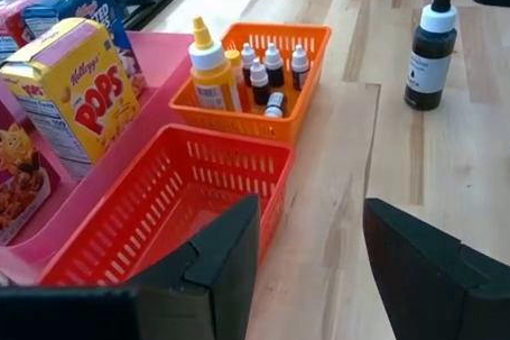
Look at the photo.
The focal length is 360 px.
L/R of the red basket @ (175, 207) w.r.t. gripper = left
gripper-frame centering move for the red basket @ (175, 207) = 3.8 in left and 3.6 in down
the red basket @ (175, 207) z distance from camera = 11.8 in
